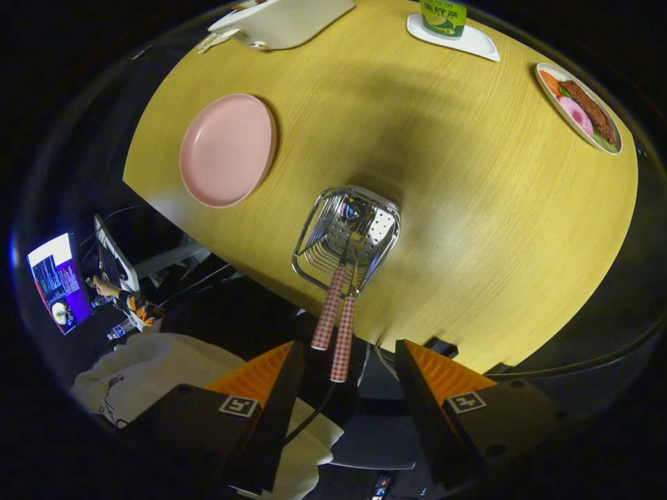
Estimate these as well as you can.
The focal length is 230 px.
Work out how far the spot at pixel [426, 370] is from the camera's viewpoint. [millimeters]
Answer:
That's 91 millimeters.
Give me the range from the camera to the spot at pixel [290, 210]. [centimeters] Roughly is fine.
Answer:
Roughly 31 centimeters.
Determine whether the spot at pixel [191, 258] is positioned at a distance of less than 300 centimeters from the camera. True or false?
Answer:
True.
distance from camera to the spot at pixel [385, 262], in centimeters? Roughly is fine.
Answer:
About 30 centimeters from the camera.
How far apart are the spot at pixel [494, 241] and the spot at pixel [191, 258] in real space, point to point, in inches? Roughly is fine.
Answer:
It comes to 67 inches.
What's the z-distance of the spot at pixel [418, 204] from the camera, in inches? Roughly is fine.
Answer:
Roughly 10 inches.
